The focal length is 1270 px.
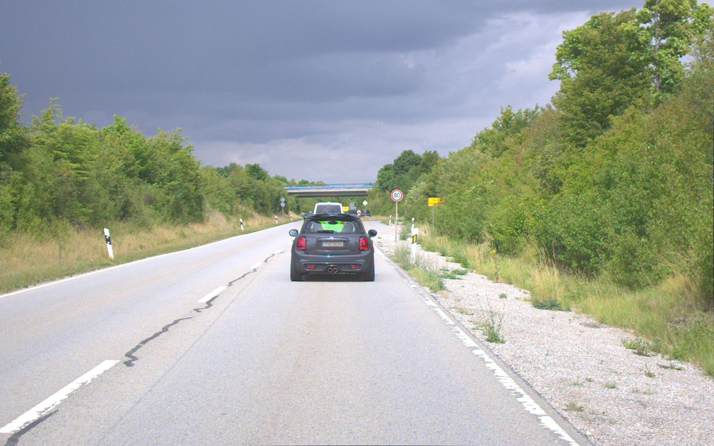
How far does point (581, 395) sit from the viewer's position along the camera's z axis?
35.9 feet

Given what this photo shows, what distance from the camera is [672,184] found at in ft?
78.2

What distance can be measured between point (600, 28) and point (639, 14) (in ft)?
18.7

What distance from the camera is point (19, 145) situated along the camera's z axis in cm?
4349

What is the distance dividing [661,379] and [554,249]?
19.7 metres

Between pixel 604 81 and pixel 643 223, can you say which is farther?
pixel 604 81

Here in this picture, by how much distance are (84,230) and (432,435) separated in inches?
1602

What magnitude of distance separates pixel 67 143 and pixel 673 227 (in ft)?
111

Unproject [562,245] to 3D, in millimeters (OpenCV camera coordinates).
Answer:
(5147, 661, 31487)

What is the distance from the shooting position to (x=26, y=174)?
43492mm

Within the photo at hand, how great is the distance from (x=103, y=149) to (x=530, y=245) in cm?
3055

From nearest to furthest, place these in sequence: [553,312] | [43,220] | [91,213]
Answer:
[553,312]
[43,220]
[91,213]

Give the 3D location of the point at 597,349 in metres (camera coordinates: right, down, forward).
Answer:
(3.00, 1.61, 15.74)

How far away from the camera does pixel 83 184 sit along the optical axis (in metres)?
50.2

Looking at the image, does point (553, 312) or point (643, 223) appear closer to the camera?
point (553, 312)

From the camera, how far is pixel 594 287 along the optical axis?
2266 centimetres

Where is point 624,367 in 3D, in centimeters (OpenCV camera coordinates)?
(291, 159, 1372)

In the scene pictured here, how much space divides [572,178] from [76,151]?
25.9m

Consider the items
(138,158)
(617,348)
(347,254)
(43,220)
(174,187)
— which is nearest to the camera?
(617,348)

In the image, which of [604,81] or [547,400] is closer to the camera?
[547,400]

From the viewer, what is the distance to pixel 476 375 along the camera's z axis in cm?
1174

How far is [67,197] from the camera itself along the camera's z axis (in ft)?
164

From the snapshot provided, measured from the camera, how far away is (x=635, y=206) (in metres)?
25.3
